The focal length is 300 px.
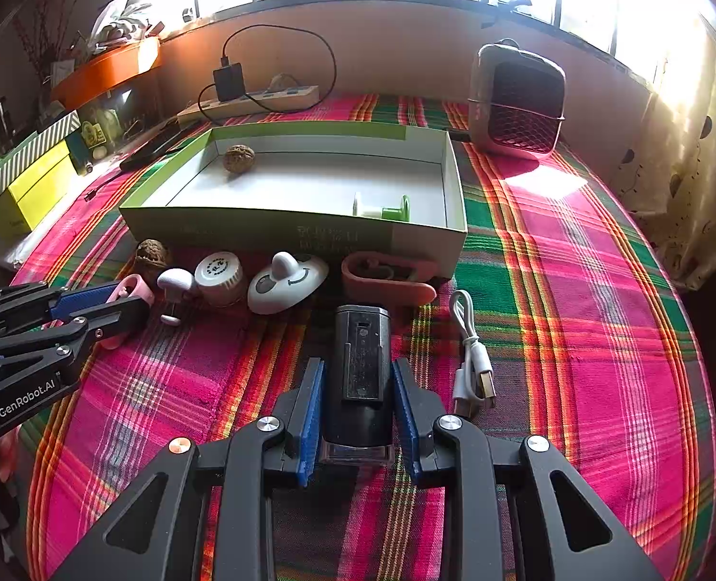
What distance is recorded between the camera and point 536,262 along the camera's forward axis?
0.17 m

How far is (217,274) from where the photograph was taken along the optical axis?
0.465 ft

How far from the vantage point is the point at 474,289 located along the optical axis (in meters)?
0.16

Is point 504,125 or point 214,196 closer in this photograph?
point 214,196

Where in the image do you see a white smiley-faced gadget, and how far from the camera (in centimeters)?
[287,280], 13.3 centimeters

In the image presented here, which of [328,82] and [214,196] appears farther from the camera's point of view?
[328,82]

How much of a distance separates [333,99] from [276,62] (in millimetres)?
159

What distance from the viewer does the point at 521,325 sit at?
0.468 feet

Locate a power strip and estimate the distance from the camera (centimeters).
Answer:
[248,105], 38.1 centimeters

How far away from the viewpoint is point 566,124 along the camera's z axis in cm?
40.2

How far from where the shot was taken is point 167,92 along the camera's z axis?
1.479 ft

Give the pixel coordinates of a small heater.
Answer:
(516, 102)

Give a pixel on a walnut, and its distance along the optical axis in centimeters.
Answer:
[238, 158], 22.8 centimeters

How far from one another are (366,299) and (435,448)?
0.09m

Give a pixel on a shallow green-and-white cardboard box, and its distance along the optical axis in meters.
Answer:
[280,231], 0.156 meters

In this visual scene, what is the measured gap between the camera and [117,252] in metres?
0.18

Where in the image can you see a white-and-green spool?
[381,211]

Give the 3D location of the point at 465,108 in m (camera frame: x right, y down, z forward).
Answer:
(0.190, -0.321, 0.421)

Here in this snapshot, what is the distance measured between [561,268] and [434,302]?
0.349 ft

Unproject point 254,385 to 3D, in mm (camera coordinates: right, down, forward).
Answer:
(-47, 43, 124)

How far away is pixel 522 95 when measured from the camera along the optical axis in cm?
22.0

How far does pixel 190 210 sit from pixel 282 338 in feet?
0.32

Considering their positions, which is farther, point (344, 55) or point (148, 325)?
point (344, 55)
